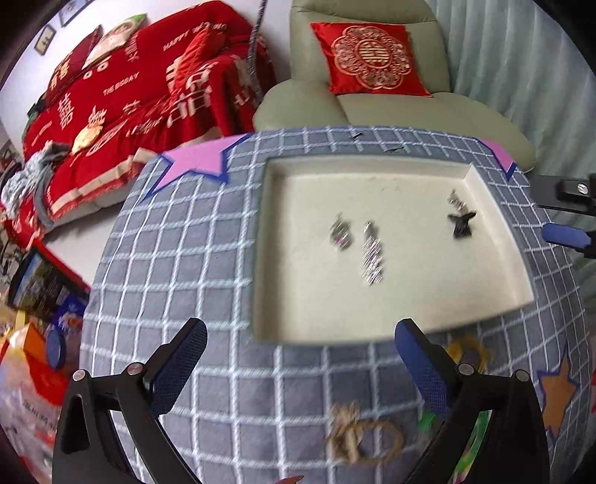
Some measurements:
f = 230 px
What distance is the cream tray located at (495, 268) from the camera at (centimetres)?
Roughly 19.5 centimetres from the viewpoint.
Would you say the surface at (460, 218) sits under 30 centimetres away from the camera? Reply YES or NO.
YES
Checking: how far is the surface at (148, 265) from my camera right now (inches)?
The depth is 9.2 inches.
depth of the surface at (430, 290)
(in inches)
7.6 inches.
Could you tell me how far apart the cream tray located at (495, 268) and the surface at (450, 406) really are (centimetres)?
It comes to 23.0 centimetres.
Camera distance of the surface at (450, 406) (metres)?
Its depth is about 0.051 metres.
